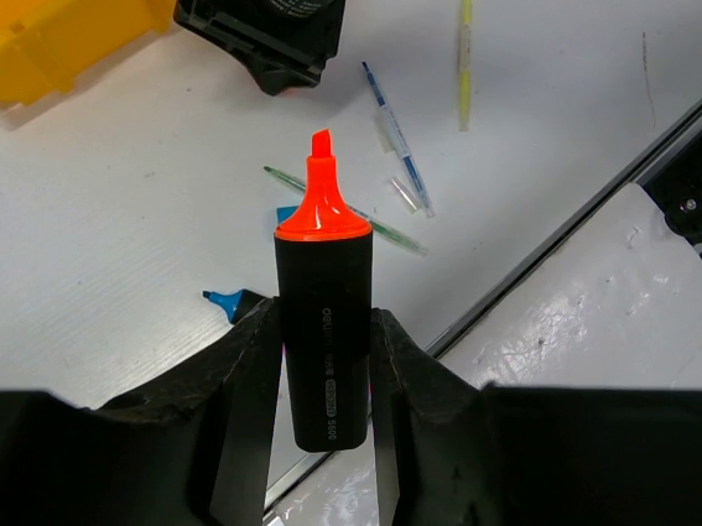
What depth would a depth sensor at the camera report for the spot at column 243, row 45?
30.2 cm
What distance is there between the spot at column 259, row 260 and the spot at column 632, row 125?
36.2 cm
Is the spot at column 529, row 198 farther from the camera than the spot at column 195, row 276, or is it the other way around?
The spot at column 529, row 198
For this photo, is the spot at column 221, row 209 or the spot at column 632, row 125 closer to the camera?
The spot at column 221, row 209
Determine whether the spot at column 411, row 182 is located at a distance greater than 20 cm from the camera.
Yes
So how far away from us is the spot at column 259, row 260 in this picture?
37.3 cm
